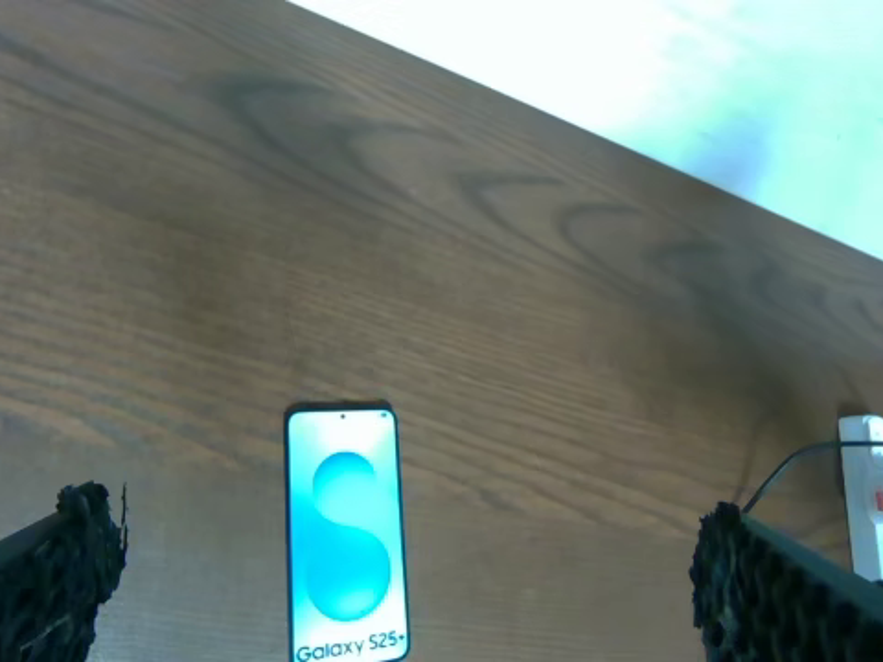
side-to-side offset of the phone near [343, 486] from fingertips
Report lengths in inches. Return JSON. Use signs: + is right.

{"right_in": -1.6}

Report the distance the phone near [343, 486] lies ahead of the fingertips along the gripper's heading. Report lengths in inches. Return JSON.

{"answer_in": 8.9}

